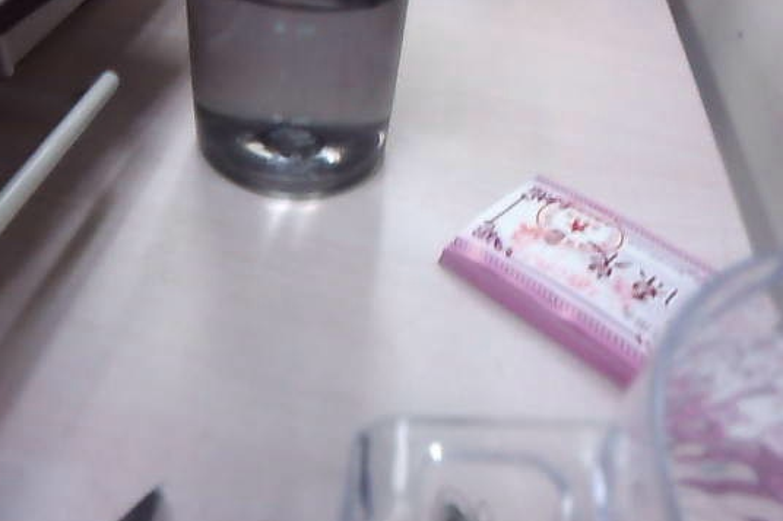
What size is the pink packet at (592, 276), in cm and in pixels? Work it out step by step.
Physical size ~ 6.5 cm
Edge pixels: (491, 208), (663, 324)
Size in pixels = sqrt((663 - 491)**2 + (324 - 208)**2) = 207 px
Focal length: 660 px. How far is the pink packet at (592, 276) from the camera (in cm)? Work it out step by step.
Distance from the camera = focal length * physical size / size in pixels = 660 * 6.5 / 207 = 20.7 cm
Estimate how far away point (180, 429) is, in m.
0.164
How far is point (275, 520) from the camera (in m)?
0.151
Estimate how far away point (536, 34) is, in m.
0.340
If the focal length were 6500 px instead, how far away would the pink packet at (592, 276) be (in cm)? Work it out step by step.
Distance from the camera = focal length * physical size / size in pixels = 6500 * 6.5 / 207 = 204.1 cm
